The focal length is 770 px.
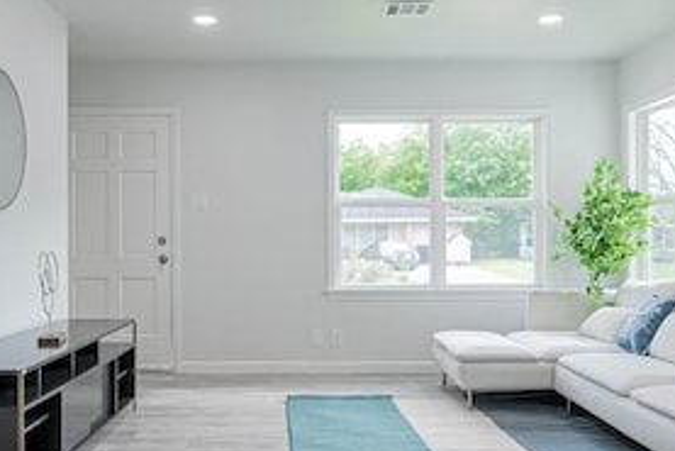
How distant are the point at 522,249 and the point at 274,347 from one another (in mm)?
2221

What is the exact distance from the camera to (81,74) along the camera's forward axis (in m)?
6.22

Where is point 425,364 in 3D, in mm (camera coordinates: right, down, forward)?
(701, 1139, 6330)

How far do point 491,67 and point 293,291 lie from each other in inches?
96.2

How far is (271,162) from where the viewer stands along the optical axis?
6.29 m

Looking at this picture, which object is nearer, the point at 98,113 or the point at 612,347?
the point at 612,347

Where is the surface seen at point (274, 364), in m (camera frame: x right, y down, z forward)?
(-0.53, 1.14, 6.24)

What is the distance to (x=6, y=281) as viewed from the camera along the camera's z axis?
3.96 m

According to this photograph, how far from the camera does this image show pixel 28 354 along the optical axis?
323 centimetres

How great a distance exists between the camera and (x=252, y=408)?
4.87 m

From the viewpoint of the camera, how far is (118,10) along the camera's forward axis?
481 cm

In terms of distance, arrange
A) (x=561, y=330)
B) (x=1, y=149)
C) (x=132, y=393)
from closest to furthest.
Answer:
(x=1, y=149) → (x=132, y=393) → (x=561, y=330)

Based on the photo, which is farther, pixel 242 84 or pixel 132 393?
pixel 242 84

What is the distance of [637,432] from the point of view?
3.70 meters

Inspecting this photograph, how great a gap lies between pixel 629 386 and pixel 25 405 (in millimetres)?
2849

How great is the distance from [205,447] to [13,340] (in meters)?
1.12

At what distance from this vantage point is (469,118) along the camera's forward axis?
21.2 feet

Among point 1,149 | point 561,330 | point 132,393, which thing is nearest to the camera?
point 1,149

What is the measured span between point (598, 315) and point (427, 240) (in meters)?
1.55

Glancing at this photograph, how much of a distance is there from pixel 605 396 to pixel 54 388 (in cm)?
277

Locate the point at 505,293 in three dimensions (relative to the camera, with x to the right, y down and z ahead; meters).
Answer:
(1.36, 0.57, 6.42)

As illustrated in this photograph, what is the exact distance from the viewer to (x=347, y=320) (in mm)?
6285

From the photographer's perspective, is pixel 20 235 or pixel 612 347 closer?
pixel 20 235
